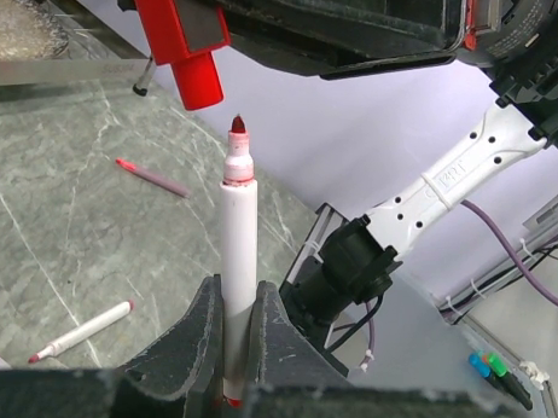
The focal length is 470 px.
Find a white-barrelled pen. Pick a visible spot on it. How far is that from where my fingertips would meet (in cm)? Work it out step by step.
Where the fingertips would meet: pixel (246, 291), depth ≈ 14.9 cm
White-barrelled pen: pixel (112, 315), depth ≈ 44.1 cm
Forward = object depth − fingertip depth = 44.1 − 14.9 = 29.2 cm
Right of the fingertips ≈ -13.6 cm
Down from the fingertips ≈ 5.8 cm
Straight-line distance = √(forward² + right² + down²) = √(29.2² + (-13.6)² + 5.8²) = 32.7 cm
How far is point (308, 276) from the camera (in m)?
0.614
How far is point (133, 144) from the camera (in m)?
0.651
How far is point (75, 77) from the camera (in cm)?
60.0
